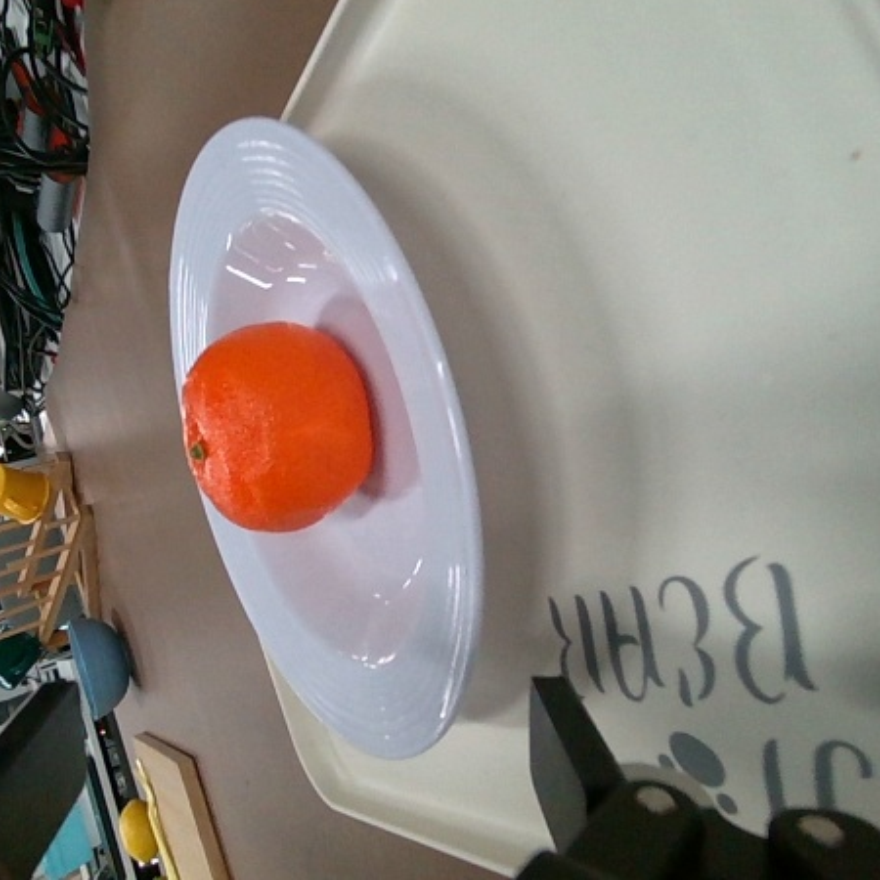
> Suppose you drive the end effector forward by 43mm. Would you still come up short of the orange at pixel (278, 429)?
yes
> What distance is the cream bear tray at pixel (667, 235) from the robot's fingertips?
approximately 4.8in
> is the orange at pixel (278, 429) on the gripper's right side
no
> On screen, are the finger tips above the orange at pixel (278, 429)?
no
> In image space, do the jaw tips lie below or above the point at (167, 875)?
above
